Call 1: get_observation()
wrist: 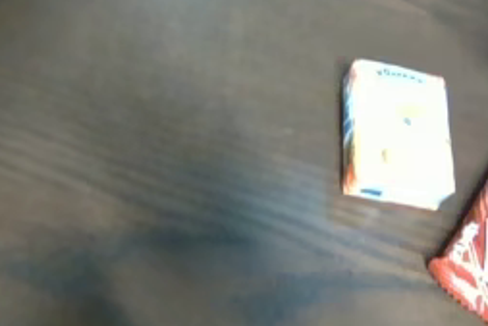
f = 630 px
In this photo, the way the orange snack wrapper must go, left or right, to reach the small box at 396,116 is left.
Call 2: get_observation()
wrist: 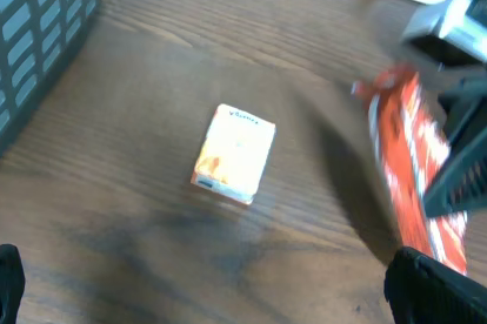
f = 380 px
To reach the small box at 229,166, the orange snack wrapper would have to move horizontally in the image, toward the left.
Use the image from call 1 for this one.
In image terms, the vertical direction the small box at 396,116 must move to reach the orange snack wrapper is down.
